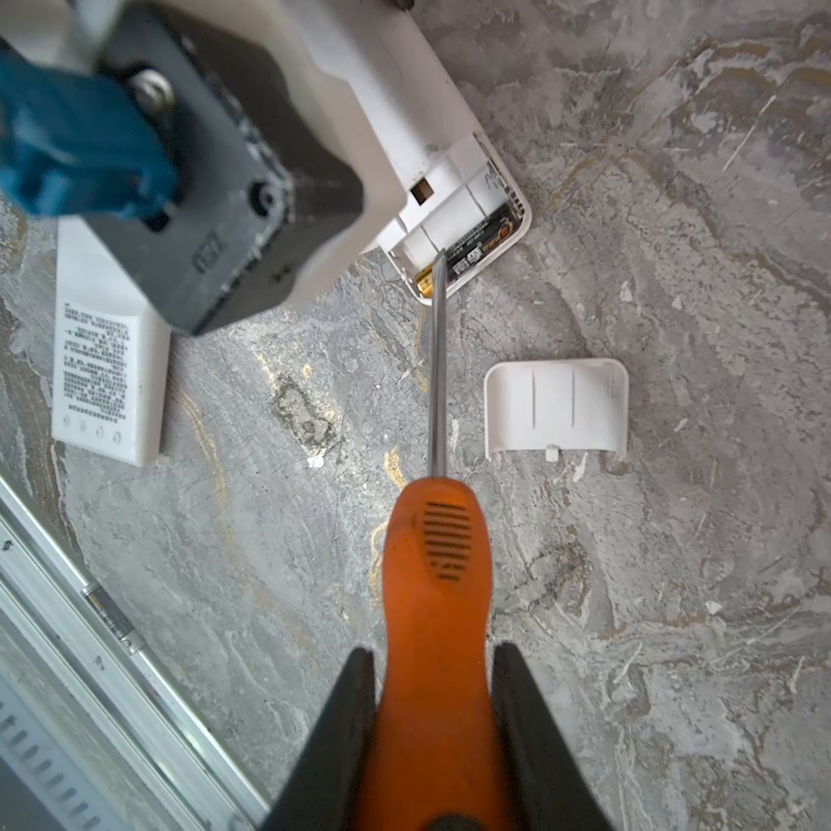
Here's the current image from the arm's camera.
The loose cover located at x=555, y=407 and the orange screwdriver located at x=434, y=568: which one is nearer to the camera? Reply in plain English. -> Between the loose cover located at x=555, y=407 and the orange screwdriver located at x=434, y=568, the one more in the foreground is the orange screwdriver.
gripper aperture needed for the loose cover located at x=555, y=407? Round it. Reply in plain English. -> The physical width of the loose cover located at x=555, y=407 comes out to 0.04 m.
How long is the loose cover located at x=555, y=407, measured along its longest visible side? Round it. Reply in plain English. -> Lengthwise, the loose cover located at x=555, y=407 comes in at around 0.06 m.
